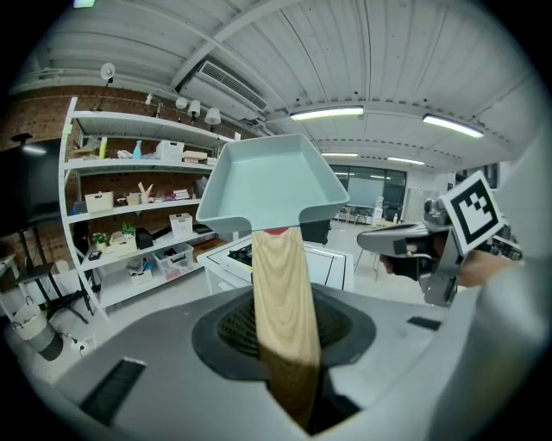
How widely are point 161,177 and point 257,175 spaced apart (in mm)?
2172

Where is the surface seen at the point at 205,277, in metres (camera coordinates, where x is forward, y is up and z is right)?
(1.655, -0.833, -1.049)

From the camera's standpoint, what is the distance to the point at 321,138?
11.842ft

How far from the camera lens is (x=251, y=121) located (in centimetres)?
248.9

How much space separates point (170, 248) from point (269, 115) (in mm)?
3254

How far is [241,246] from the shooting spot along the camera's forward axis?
2.875 feet

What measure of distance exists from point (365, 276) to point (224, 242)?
2449 mm

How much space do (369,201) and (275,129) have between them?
4.82m

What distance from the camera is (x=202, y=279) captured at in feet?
5.27

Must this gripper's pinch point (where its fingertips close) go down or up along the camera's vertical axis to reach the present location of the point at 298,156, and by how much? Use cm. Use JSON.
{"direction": "up", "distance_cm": 15.8}

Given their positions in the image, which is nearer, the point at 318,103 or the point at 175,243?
the point at 175,243

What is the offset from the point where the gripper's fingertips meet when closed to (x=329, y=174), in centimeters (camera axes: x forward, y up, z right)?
(2.7, 10.6, 5.0)

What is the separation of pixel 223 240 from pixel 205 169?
1.27 metres

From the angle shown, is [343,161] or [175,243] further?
[343,161]

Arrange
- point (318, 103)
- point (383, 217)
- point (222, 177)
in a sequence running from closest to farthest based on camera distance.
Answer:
1. point (222, 177)
2. point (318, 103)
3. point (383, 217)

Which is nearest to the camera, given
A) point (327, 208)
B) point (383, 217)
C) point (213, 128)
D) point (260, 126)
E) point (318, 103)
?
point (327, 208)

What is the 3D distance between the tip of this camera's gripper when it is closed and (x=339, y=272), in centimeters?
64.8

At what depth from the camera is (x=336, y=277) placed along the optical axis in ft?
1.93

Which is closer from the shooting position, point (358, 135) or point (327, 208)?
point (327, 208)

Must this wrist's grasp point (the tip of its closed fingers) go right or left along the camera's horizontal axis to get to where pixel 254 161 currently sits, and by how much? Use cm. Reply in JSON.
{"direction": "left", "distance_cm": 4.7}

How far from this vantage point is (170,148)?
1.04 meters

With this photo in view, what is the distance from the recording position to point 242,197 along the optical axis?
0.515 ft

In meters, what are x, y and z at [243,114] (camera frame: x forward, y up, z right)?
(2.027, 2.002, -0.655)

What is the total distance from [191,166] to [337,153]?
167.40 inches

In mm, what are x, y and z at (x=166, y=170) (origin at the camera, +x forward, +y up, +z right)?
(1436, 710, -1566)

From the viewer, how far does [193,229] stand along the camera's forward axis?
5.158 ft

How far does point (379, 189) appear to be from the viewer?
4.79 m
